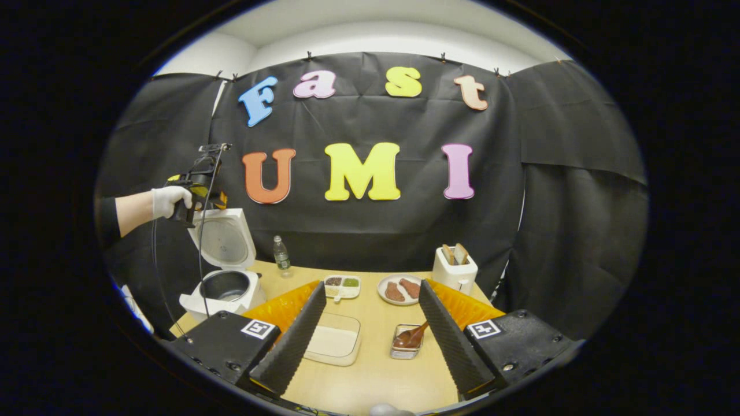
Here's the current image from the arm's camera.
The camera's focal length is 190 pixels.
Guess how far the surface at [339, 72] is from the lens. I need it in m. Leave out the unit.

0.749

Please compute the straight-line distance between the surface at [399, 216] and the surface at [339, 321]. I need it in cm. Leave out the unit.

57.6

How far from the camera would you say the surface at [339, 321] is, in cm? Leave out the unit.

48.9

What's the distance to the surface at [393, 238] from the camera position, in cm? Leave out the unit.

88.0

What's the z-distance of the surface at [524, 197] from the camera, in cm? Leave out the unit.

81.5

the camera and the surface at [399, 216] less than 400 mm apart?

No

